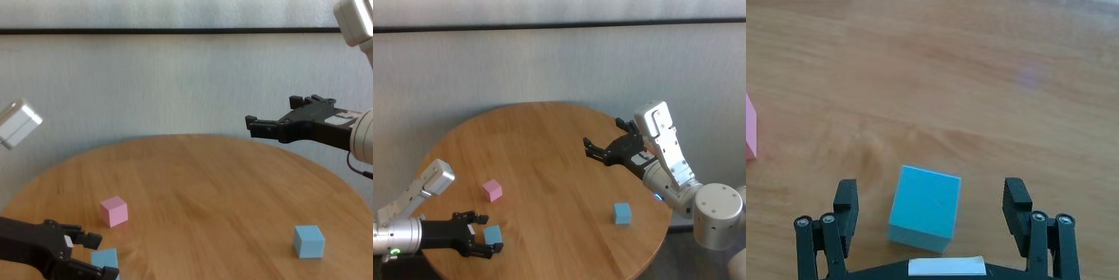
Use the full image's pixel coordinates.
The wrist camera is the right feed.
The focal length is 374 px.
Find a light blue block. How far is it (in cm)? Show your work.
Position in the image: (925, 208)
Edges: (916, 247), (933, 171)
Size in pixels = √((933 − 916)² + (247 − 171)²) = 78 px
Real size ≈ 3.9 cm
Depth = focal length × real size / size in pixels = 374 × 3.9 / 78 = 18.7 cm
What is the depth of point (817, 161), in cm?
21.5
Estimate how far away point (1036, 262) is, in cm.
12.1
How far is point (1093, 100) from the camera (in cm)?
25.6
